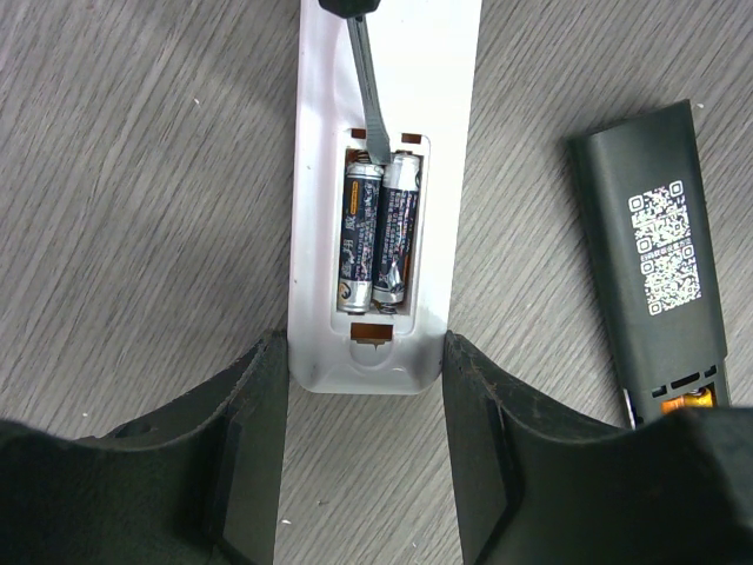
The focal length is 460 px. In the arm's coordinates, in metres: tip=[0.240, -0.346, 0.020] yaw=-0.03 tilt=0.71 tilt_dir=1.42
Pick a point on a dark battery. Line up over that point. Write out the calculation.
Dark battery: at (398, 200)
Spot straight below the gripper: (365, 336)
Error right in the picture: about 0.008 m
Error up in the picture: about 0.044 m
Picture right, in the arm's axes = (cos(yaw), sin(yaw)) = (cos(-0.03), sin(-0.03)) = (1.000, -0.030)
Picture up, in the arm's axes = (-sin(yaw), cos(yaw)) = (0.030, 1.000)
Move = error right * picture right + error up * picture up = 0.008 * (1.000, -0.030) + 0.044 * (0.030, 1.000) = (0.009, 0.044) m
Goal = tip + move = (0.240, -0.346) + (0.009, 0.044) = (0.249, -0.302) m
Length of the move = sqrt(0.009^2 + 0.044^2) = 0.045 m
Lined up already (within 0.02 m)? 0.045 >= 0.02, so no
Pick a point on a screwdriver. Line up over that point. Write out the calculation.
Screwdriver: at (359, 40)
Spot straight below the gripper: (365, 336)
Error right in the picture: about -0.004 m
Error up in the picture: about 0.081 m
Picture right, in the arm's axes = (cos(yaw), sin(yaw)) = (cos(-0.03), sin(-0.03)) = (1.000, -0.030)
Picture up, in the arm's axes = (-sin(yaw), cos(yaw)) = (0.030, 1.000)
Move = error right * picture right + error up * picture up = -0.004 * (1.000, -0.030) + 0.081 * (0.030, 1.000) = (-0.002, 0.081) m
Goal = tip + move = (0.240, -0.346) + (-0.002, 0.081) = (0.238, -0.265) m
Length of the move = sqrt((-0.002)^2 + 0.081^2) = 0.081 m
Lined up already (within 0.02 m)? 0.081 >= 0.02, so no
